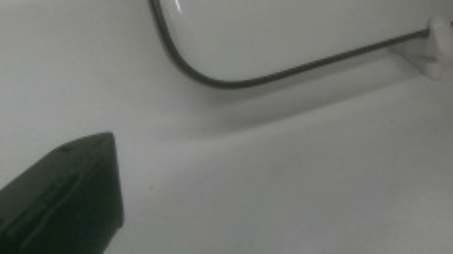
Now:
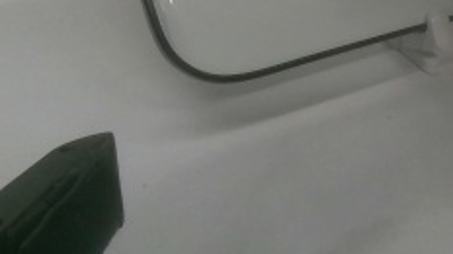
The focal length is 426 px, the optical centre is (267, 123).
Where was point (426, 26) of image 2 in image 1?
[429, 31]
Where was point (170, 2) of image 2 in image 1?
[178, 10]
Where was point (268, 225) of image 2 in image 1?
[273, 228]
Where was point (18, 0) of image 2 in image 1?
[27, 5]
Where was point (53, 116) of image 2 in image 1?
[63, 119]
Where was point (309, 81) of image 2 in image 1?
[313, 85]
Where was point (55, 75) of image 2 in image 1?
[64, 79]
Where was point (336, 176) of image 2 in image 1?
[340, 180]
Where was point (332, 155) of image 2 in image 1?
[336, 159]
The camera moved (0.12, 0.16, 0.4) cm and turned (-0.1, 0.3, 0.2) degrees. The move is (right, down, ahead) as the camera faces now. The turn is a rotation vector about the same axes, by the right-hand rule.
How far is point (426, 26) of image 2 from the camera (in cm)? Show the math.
In image 1: (429, 31)
Lens distortion: small
Without the rotation = (429, 31) rotated by (0.1, -0.3, -0.2) degrees = (426, 30)
Shift in y = 30 − 26 = 4 px, too small to triangulate
Estimated depth ≈ 22.4 cm
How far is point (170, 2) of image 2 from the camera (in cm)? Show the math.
In image 1: (178, 10)
Lens distortion: small
Without the rotation = (178, 10) rotated by (0.1, -0.3, -0.2) degrees = (175, 9)
Shift in y = 9 − 2 = 7 px, too small to triangulate
Estimated depth ≈ 17.4 cm
